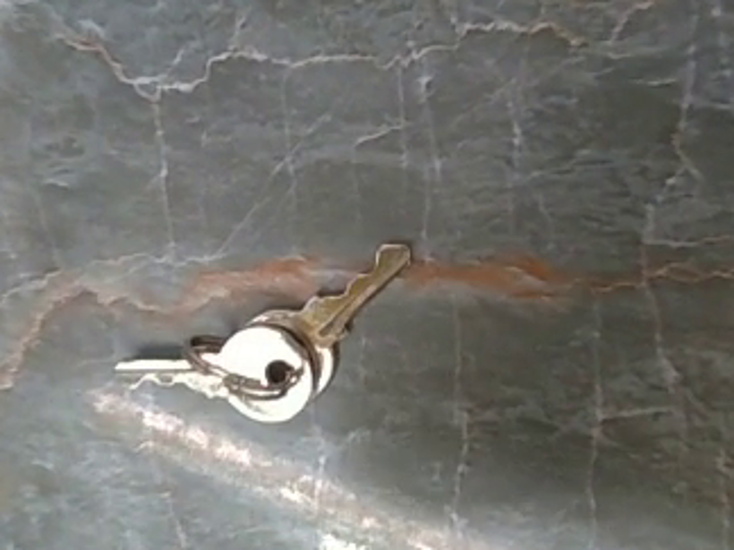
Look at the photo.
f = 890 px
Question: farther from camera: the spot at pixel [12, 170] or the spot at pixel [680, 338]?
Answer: the spot at pixel [12, 170]

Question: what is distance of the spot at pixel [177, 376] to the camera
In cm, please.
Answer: about 13.3 centimeters

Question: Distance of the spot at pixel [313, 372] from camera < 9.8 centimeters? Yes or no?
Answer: no

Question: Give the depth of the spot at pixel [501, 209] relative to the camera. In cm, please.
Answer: about 11.7 centimeters

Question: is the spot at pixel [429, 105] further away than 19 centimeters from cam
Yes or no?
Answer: no

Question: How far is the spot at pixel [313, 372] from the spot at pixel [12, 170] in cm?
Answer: about 5.5 centimeters

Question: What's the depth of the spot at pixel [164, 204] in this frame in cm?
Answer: about 13.0 centimeters

